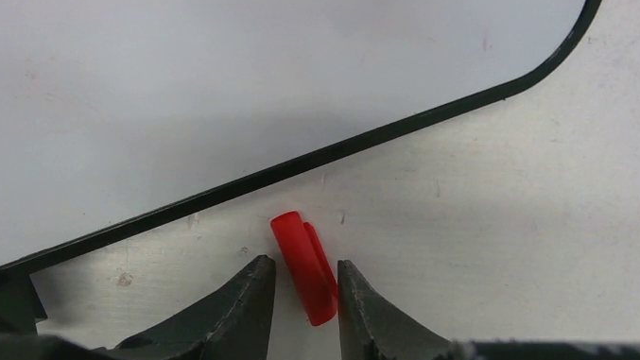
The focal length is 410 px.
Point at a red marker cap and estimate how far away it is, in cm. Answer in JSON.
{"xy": [295, 233], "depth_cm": 14.5}
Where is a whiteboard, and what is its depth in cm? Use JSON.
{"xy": [112, 99], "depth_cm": 9.2}
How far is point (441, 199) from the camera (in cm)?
15.6
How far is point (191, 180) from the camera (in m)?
0.11
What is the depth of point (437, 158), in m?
0.15
